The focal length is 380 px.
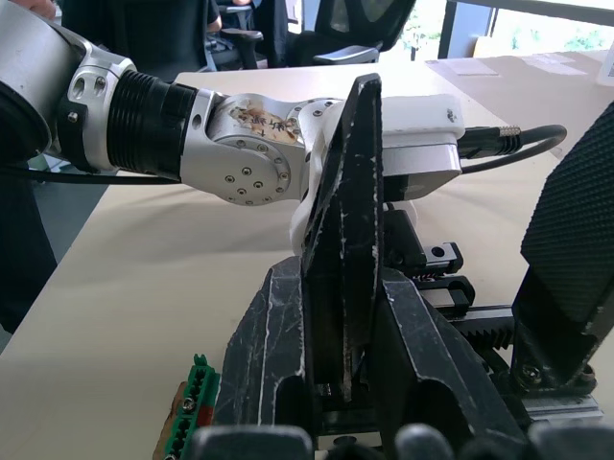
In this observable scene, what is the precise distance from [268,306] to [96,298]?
197 millimetres

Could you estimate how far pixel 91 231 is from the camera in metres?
0.272

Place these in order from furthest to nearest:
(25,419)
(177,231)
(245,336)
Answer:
(177,231) > (25,419) > (245,336)

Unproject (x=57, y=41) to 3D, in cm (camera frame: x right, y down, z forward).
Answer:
(-12.7, -9.4, 18.4)

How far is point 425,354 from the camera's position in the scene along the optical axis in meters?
0.061

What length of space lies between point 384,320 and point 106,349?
0.583 ft

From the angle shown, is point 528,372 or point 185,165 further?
point 185,165

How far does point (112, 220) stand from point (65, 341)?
0.109m

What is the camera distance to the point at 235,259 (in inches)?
9.62

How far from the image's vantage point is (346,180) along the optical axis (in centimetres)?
7.2

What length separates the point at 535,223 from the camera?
0.094 metres

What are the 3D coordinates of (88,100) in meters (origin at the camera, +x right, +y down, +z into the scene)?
(-0.112, -0.065, 0.186)

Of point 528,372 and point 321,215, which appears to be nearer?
point 321,215

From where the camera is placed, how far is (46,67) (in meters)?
0.178

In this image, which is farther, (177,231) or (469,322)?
(177,231)

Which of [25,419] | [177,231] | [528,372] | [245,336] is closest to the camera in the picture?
[245,336]

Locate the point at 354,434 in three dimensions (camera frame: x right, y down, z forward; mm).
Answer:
(10, 47, 86)

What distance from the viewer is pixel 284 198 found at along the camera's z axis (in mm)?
228

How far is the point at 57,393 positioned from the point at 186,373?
61 mm

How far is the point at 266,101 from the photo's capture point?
0.695 feet

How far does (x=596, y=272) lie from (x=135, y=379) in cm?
18.7

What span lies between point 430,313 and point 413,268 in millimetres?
79

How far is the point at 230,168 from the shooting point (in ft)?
0.675
